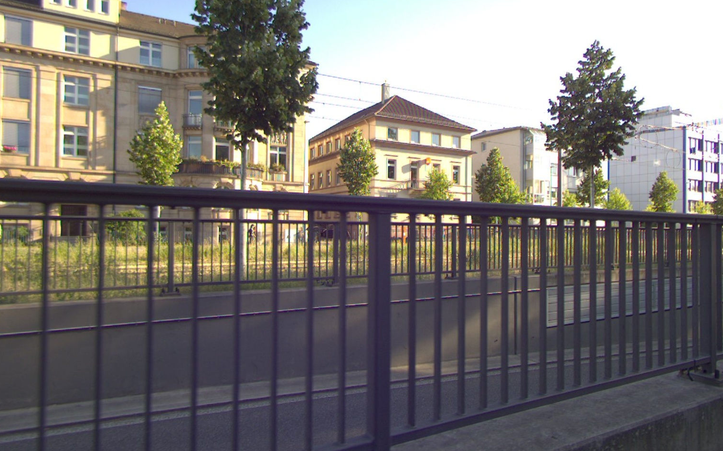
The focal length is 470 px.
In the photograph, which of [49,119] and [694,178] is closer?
[49,119]

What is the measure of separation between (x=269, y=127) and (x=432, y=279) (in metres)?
3.94

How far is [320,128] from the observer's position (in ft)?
219

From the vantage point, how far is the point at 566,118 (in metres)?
13.1

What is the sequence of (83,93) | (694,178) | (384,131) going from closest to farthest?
(83,93) → (384,131) → (694,178)

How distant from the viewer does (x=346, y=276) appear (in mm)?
8185

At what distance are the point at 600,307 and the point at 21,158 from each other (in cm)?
3844

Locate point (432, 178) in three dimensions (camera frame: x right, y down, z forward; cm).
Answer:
(678, -431, 4469)

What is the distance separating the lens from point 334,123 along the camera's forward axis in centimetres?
6086

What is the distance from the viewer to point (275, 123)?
7833 millimetres

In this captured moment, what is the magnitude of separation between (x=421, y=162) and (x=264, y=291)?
45.3 m

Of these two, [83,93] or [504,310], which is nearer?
[504,310]

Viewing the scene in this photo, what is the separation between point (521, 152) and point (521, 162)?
44.2 inches

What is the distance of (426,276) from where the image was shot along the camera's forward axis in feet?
28.2

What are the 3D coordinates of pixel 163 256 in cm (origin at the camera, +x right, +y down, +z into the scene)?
(-722, 108, 1730)

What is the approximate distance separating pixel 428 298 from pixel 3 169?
121 ft

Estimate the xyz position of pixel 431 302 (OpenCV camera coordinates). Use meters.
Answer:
(1.24, 1.30, 8.27)

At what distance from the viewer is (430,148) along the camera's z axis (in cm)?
5130

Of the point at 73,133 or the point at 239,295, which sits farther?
the point at 73,133

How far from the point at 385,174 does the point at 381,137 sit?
3721 mm

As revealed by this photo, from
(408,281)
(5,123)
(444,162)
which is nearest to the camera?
(408,281)

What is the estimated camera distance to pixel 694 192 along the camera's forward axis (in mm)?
77212

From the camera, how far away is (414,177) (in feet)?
165
